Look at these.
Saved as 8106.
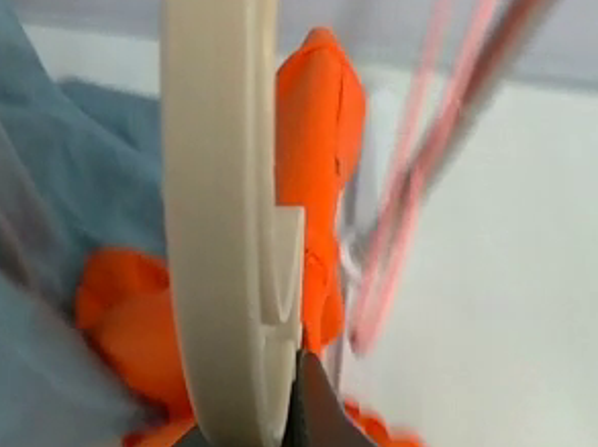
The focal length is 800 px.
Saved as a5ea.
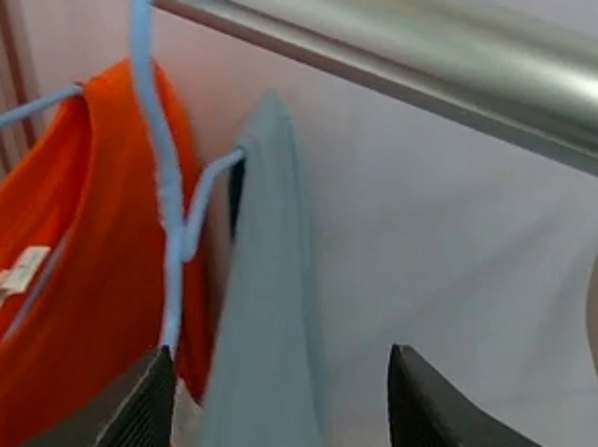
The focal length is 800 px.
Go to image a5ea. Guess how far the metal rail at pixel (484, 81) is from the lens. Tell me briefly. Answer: I'd estimate 126 millimetres.
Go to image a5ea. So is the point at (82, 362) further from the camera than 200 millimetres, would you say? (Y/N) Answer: Y
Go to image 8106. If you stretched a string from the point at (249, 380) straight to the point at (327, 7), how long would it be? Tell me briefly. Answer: Approximately 724 millimetres.
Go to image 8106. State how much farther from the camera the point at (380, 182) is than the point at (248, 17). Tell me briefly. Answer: 667 millimetres more distance.
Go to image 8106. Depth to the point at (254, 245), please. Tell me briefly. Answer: 70 millimetres, roughly.
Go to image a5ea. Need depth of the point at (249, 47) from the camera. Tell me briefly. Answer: Somewhere near 432 millimetres.
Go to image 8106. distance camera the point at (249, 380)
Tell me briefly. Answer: 77 millimetres or so.
